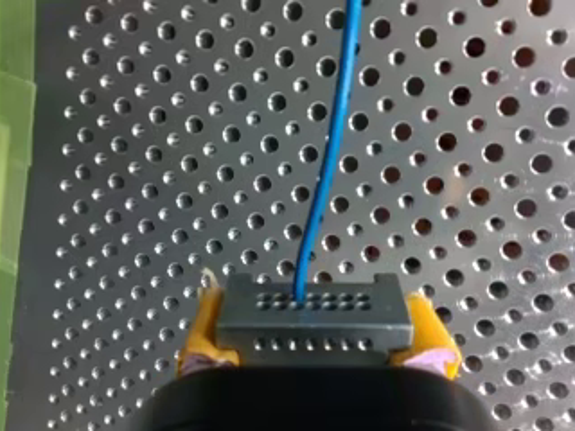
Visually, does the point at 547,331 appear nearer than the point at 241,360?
No

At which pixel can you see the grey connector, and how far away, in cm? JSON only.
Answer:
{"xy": [315, 315], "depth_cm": 11.3}

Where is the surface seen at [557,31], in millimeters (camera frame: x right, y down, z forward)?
(109, -74, 217)

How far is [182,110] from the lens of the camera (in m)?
0.272

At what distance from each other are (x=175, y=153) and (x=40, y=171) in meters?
0.084

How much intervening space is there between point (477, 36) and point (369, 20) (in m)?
0.046

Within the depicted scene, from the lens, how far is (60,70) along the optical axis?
0.940ft

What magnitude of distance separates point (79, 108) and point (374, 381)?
0.831 ft

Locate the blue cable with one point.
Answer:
(326,160)

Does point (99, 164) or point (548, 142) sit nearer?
point (548, 142)

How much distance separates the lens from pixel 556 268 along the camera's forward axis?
0.239 metres

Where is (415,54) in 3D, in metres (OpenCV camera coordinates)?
(0.055, -0.069, 0.234)

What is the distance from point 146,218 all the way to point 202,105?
0.070m

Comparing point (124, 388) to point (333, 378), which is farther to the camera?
point (124, 388)

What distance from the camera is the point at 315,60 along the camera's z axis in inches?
9.71

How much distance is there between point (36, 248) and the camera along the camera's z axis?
31.9 cm

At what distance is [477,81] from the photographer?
0.750ft

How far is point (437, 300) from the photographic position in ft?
0.842

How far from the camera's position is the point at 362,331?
110mm
